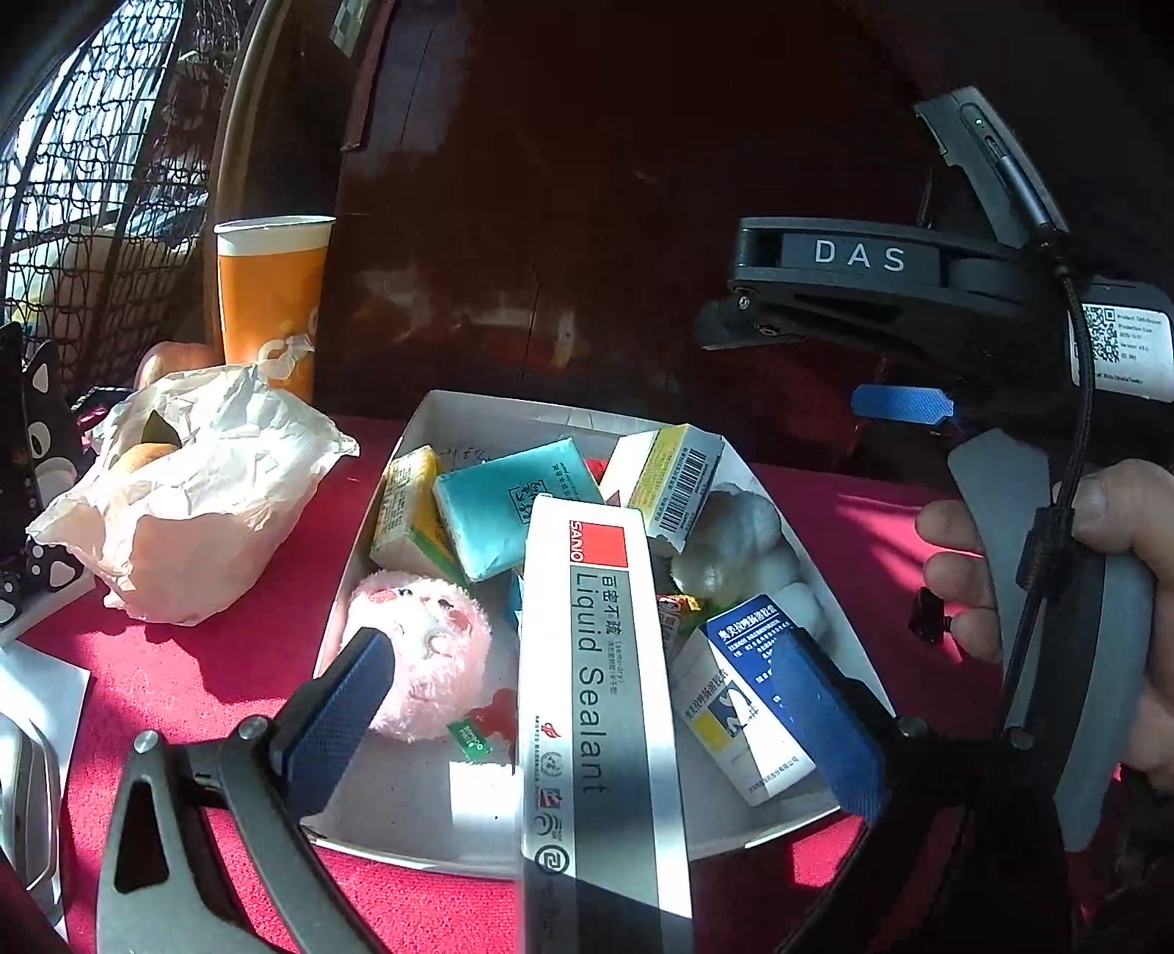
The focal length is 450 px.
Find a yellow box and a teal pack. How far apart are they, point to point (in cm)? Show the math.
Yellow box: pixel (668, 470), depth: about 19.5 cm
Teal pack: pixel (513, 505), depth: about 20.3 cm
Offset in the image plane: about 7.0 cm
Depth offset = 20.3 - 19.5 = 0.8 cm
Total distance = sqrt(offset in the image plane^2 + depth offset^2) = sqrt(7.0^2 + 0.8^2) = 7.0 cm
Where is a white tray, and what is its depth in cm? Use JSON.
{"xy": [477, 825], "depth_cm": 13.6}
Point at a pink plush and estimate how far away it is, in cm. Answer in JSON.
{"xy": [425, 654], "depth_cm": 15.0}
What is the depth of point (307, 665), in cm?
17.0
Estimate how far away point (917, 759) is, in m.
0.054
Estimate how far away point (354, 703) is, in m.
0.086
